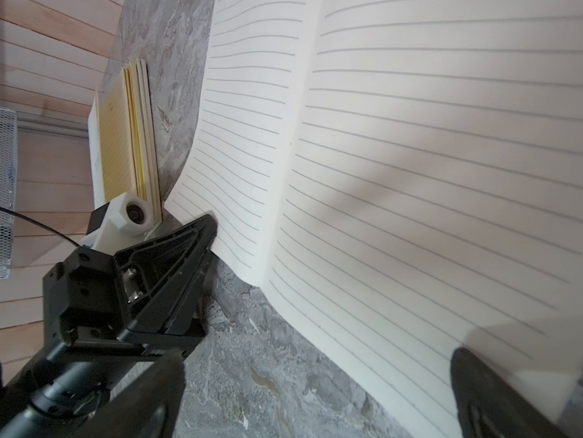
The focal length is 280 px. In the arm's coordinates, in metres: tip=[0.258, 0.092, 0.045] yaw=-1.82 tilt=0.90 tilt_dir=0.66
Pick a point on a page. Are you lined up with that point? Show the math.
Page: at (433, 134)
Spot straight below the gripper: (381, 334)
Error right in the image ≈ 0.025 m
Error up in the image ≈ 0.077 m
Image right, in the arm's axes = (cos(yaw), sin(yaw)) = (cos(-1.82), sin(-1.82)) = (-0.247, -0.969)
Image up, in the arm's axes = (-sin(yaw), cos(yaw)) = (0.969, -0.247)
Move = error right × image right + error up × image up = 0.025 × (-0.247, -0.969) + 0.077 × (0.969, -0.247) = (0.068, -0.043) m
Target = tip + move = (0.258, 0.092) + (0.068, -0.043) = (0.326, 0.049) m
Length of the move = √(0.068² + (-0.043)²) = 0.080 m
Lined up (within 0.02 m)? 0.080 ≥ 0.02, so no
